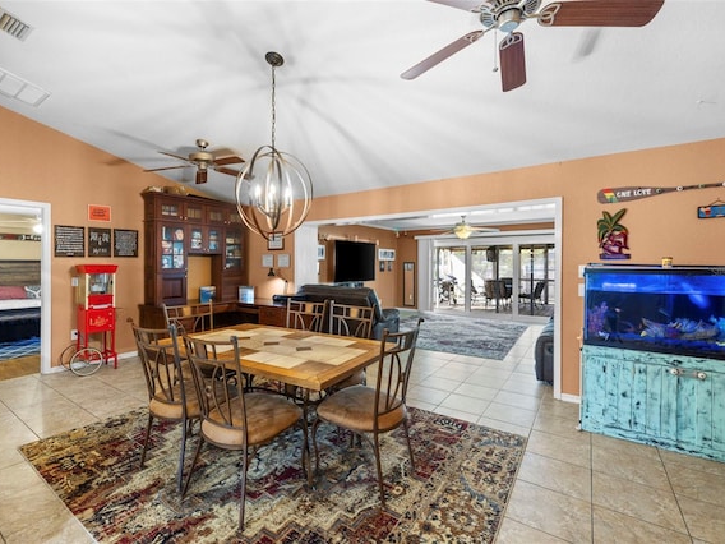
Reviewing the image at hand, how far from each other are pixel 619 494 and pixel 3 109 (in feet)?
21.4

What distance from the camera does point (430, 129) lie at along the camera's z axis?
3.42m

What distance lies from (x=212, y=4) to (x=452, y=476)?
3414 mm

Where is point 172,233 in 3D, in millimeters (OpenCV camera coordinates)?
(-2872, -587, 5009)

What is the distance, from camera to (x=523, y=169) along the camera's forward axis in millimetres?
3779

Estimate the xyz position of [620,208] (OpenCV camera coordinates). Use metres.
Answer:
(2.38, -0.58, 3.24)

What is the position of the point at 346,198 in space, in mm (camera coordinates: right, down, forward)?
(-257, -1128, 5221)

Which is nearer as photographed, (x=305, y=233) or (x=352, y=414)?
(x=352, y=414)

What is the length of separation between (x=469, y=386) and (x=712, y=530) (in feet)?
6.96

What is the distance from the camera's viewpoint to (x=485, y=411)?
3.20 metres

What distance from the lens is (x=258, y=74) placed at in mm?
2863

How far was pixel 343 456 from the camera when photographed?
2.38m

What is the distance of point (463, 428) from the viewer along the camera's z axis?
2853mm

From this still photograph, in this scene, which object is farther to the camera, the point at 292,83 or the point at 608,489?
the point at 292,83

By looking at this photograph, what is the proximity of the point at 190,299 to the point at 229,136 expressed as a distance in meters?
2.97

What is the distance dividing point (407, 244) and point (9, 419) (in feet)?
29.0

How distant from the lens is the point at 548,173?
363 centimetres

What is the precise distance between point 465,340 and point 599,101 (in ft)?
14.1

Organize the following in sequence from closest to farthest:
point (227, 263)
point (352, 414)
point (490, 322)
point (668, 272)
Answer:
1. point (352, 414)
2. point (668, 272)
3. point (227, 263)
4. point (490, 322)

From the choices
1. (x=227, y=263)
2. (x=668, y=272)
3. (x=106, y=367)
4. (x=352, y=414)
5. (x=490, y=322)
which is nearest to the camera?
(x=352, y=414)

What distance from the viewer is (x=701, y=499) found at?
206 cm

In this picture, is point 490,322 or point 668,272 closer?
point 668,272

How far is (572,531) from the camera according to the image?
69.8 inches
